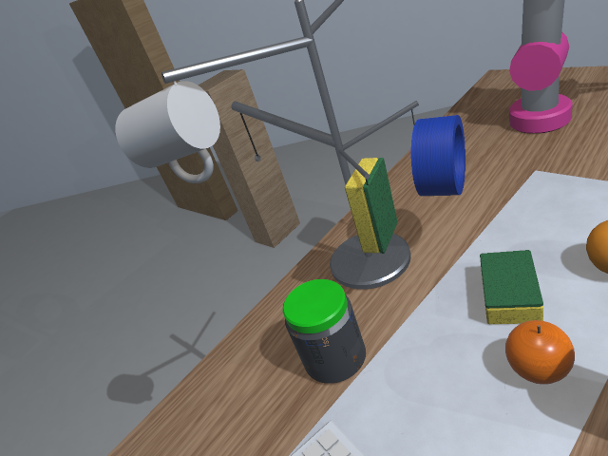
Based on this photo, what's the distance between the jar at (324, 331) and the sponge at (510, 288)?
About 23 centimeters, straight-line.
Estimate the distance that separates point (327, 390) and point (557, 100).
68 centimeters
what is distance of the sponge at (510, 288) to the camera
53 centimeters.
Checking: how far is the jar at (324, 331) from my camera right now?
I'd estimate 49 centimeters.
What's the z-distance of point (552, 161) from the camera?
Roughly 77 centimeters from the viewpoint.
